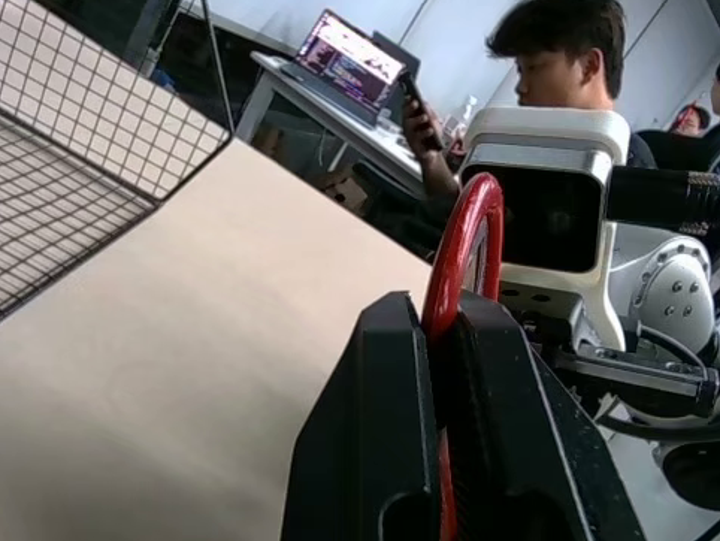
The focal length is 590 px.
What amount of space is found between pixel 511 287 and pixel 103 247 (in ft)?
0.750

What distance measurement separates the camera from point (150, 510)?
0.672ft

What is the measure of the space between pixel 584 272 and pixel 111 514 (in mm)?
171

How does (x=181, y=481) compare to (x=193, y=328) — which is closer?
(x=181, y=481)

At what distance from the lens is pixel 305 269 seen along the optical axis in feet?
1.476

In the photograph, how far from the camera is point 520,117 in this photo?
0.166 metres

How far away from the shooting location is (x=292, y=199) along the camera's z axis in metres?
0.578

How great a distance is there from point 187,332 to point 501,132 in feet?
0.658

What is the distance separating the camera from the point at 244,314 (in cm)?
34.6

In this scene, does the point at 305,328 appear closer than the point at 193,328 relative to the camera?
No

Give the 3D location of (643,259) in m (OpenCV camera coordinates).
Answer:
(0.124, -0.005, 0.253)

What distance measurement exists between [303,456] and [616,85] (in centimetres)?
106.1

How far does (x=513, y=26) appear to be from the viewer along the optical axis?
98.6cm

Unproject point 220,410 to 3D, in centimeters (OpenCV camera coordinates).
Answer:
(-6.3, 6.3, 26.7)

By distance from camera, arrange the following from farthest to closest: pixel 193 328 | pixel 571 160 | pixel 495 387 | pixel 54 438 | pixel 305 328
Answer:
pixel 305 328 > pixel 193 328 > pixel 54 438 > pixel 571 160 > pixel 495 387

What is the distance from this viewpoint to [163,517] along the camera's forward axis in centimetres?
20.5

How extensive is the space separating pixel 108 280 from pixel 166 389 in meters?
0.077

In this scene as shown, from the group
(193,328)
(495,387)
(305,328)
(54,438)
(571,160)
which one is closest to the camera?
(495,387)

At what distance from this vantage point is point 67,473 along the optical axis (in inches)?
7.86

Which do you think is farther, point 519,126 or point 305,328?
point 305,328

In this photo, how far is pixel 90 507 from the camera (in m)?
0.193

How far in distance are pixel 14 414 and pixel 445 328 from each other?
186 millimetres

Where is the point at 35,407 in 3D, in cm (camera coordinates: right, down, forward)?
(-11.8, 5.0, 21.5)
